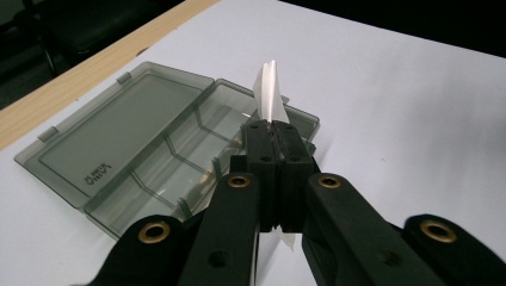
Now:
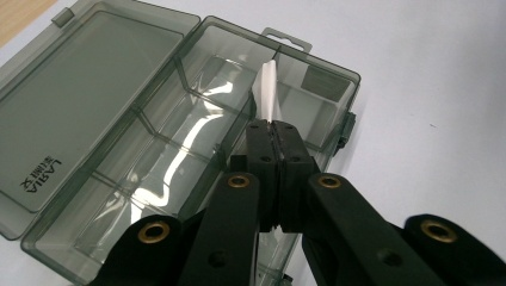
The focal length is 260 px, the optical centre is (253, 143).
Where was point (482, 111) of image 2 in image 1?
[424, 151]
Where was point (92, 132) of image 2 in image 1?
[133, 151]
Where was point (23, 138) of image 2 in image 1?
[87, 152]
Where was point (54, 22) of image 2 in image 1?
[118, 80]
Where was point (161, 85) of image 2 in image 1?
[183, 121]
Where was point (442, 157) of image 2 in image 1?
[388, 183]
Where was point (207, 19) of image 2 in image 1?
[218, 80]
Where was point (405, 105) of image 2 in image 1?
[362, 144]
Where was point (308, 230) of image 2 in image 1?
on the gripper
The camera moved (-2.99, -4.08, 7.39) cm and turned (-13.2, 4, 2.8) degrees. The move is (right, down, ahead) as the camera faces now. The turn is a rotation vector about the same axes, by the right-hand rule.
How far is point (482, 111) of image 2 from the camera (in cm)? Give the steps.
Same point in image 1: (424, 151)
Lens distortion: small
Without the rotation = (424, 151) rotated by (13.2, -4, -2.8) degrees = (401, 83)
Disparity in x = 401 − 482 = -81 px
Pixels from centre = 401 − 253 = 148 px
Depth = (focal length × move right − pixels from centre × move ahead) / disparity = (260 × (-2.99) − 148 × 7.39) / (-81) = (-777.4 − 1093.72) / (-81) = -1871.12 / (-81) = 23.1 cm
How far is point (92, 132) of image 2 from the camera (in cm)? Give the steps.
Same point in image 1: (133, 151)
Lens distortion: small
Without the rotation = (133, 151) rotated by (13.2, -4, -2.8) degrees = (107, 96)
Disparity in y = 96 − 132 = -36 px
Pixels from centre = 96 − 143 = -47 px
Depth = (focal length × move down − pixels from centre × move ahead) / disparity = (260 × (-4.08) − (-47) × 7.39) / (-36) = (-1060.8 − (-347.33)) / (-36) = -713.47 / (-36) = 19.8 cm
